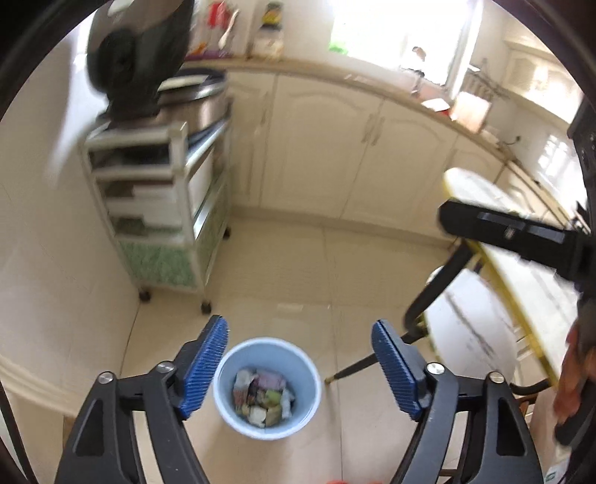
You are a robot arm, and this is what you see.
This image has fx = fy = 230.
Query: Please report the distance between the lens and the pale blue bin. Measure in inches.
Result: Roughly 24.9 inches.
Query: Find the white wheeled cart and give the pixel.
Result: 163,219
